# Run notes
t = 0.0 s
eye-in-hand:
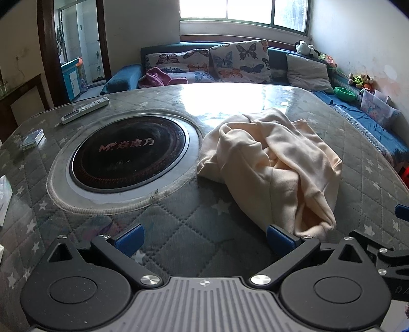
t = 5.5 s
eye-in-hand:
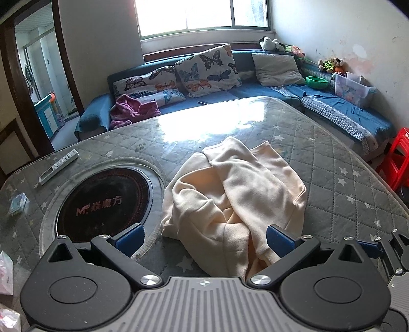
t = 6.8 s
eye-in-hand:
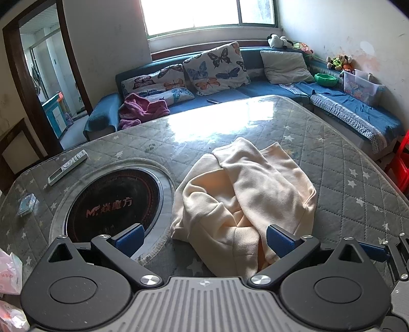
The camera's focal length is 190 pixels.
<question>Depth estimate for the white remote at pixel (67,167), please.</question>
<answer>0.447 m.</answer>
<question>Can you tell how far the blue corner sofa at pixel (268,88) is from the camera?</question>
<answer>1.612 m.</answer>
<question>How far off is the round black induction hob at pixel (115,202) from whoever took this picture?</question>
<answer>0.350 m.</answer>
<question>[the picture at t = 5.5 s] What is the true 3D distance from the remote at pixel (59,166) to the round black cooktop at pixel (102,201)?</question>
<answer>0.246 m.</answer>
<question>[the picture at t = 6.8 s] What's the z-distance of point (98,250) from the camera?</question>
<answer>0.077 m.</answer>
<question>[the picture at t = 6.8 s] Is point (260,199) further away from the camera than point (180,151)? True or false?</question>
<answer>False.</answer>
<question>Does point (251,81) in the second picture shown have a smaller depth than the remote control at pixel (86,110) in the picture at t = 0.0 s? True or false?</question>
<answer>False.</answer>
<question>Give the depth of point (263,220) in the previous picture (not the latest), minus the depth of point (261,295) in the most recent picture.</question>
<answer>0.187 m.</answer>
